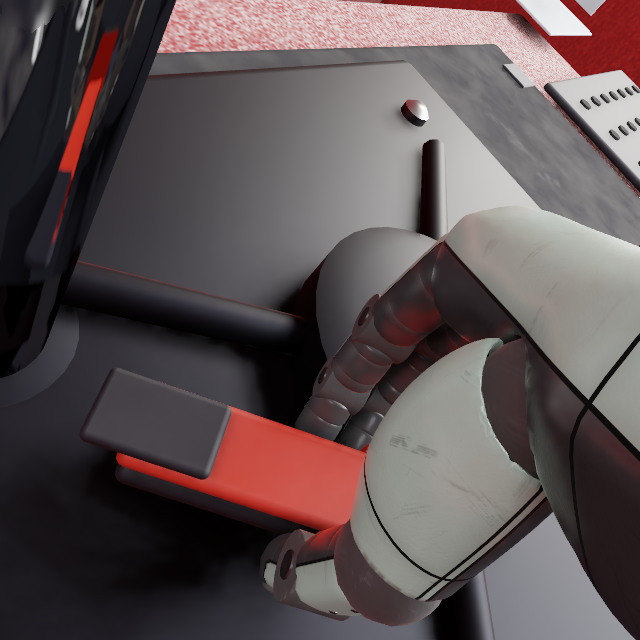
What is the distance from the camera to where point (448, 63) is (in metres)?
0.573

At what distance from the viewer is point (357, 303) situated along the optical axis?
0.759 feet

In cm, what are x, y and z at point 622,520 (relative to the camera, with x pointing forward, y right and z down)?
(6.2, 3.2, 2.1)

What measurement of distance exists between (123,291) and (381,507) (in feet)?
0.429

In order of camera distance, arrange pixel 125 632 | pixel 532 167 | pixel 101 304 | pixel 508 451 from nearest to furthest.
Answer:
pixel 508 451 < pixel 125 632 < pixel 101 304 < pixel 532 167

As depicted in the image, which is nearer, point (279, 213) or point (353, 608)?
point (353, 608)

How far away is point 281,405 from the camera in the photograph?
21.8 cm

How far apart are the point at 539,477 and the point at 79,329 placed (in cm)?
15.7

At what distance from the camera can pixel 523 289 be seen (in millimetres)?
93

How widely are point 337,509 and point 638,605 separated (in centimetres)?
11.0

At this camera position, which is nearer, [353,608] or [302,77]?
[353,608]

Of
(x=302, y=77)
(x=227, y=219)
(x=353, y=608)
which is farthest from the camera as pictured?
(x=302, y=77)

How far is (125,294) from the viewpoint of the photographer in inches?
7.78

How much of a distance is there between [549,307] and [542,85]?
2.632 feet

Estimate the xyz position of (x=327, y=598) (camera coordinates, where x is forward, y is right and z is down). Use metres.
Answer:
(0.121, 0.002, 0.057)

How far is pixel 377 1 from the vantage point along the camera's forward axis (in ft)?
7.280

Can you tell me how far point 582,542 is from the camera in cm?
7.0

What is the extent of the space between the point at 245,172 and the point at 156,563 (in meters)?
0.181

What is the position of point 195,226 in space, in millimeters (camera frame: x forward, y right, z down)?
(245, -52, -39)

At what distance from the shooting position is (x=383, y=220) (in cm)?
32.2

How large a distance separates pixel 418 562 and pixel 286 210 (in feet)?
0.686

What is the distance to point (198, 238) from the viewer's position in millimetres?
242

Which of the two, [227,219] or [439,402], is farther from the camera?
[227,219]
